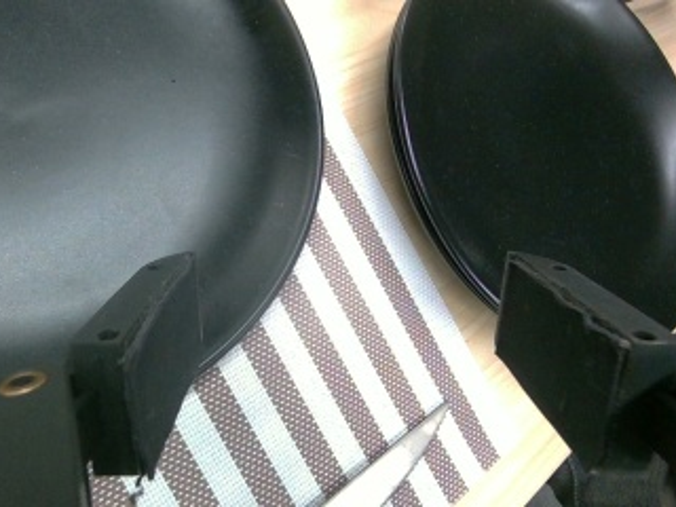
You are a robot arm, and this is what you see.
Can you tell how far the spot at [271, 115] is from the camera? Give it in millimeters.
Somewhere near 177 mm.

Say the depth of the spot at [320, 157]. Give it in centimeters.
That's 17.2 cm.

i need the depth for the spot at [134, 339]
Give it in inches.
Its depth is about 2.7 in.

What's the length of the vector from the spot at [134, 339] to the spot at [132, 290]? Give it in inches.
Around 0.6 in.

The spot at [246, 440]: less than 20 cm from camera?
Yes.

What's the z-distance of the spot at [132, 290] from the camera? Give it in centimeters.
Approximately 8.0 cm.

